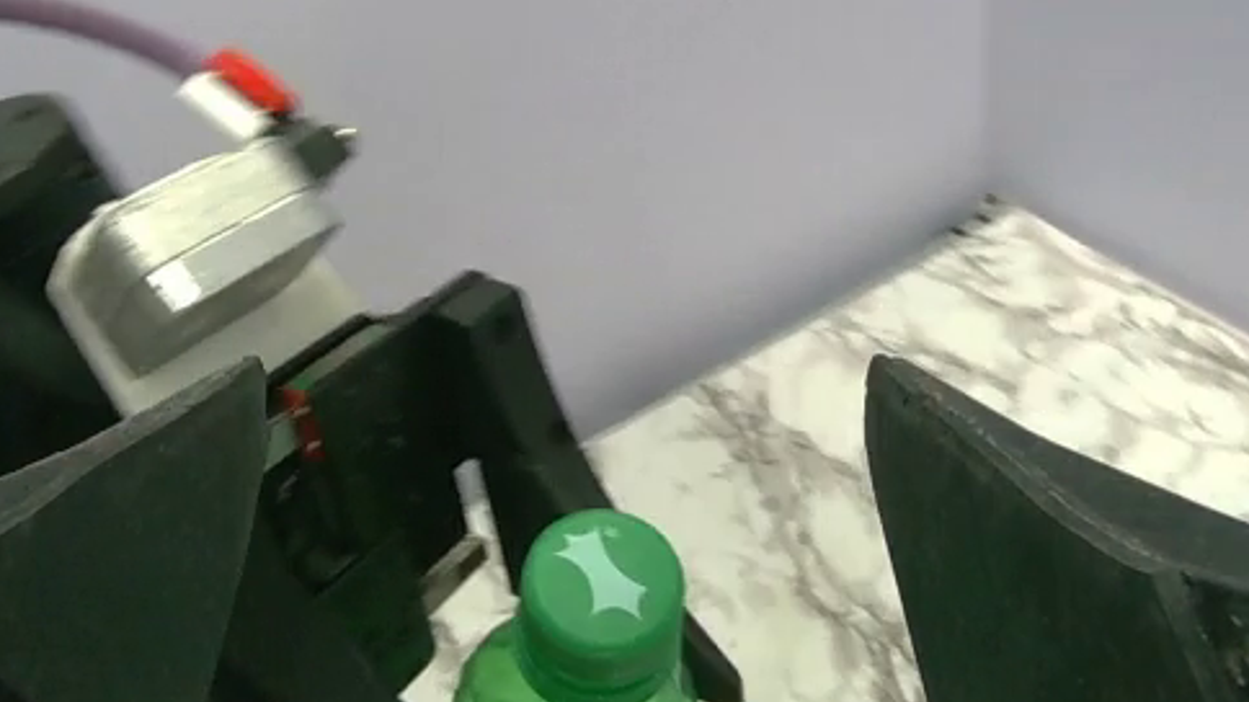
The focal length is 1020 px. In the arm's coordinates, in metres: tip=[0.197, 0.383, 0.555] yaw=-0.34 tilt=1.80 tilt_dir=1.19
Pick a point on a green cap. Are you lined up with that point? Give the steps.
Green cap: pixel (602, 587)
Spot straight below the gripper: (629, 602)
Error right in the picture ≈ -0.004 m
Error up in the picture ≈ 0.003 m
Picture right, in the arm's axes = (cos(yaw), sin(yaw)) = (cos(-0.34), sin(-0.34)) = (0.943, -0.333)
Picture up, in the arm's axes = (-sin(yaw), cos(yaw)) = (0.333, 0.943)
Move = error right × picture right + error up × picture up = -0.004 × (0.943, -0.333) + 0.003 × (0.333, 0.943) = (-0.003, 0.004) m
New position = tip + move = (0.197, 0.383) + (-0.003, 0.004) = (0.194, 0.387) m
Distance to move = √((-0.003)² + 0.004²) = 0.005 m
Lined up (within 0.02 m)? 0.005 < 0.02, so yes
